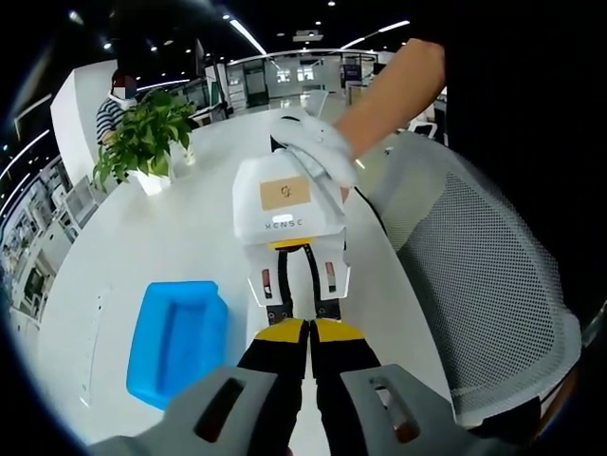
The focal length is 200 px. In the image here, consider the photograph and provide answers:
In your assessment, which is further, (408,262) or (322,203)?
(408,262)

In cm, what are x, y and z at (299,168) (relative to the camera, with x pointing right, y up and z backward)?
(-0.4, 3.1, -10.3)

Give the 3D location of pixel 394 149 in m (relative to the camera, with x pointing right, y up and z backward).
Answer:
(0.160, 0.144, -0.324)

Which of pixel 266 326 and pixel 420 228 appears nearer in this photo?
pixel 266 326

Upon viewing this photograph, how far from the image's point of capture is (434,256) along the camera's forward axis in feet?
0.807

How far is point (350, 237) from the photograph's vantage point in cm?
32.1

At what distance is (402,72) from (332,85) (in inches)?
239.47

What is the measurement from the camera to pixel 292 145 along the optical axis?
0.345 feet

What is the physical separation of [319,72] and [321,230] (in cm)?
627.0

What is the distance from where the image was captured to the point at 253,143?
2.445 ft

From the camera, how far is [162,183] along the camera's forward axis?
543 millimetres

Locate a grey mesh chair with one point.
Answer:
[474,275]

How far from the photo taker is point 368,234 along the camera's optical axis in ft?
1.053

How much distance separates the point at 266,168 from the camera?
10.4 centimetres

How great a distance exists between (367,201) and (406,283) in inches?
7.54

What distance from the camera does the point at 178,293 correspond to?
0.729ft

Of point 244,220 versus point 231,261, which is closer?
point 244,220

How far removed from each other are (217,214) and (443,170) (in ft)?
1.428
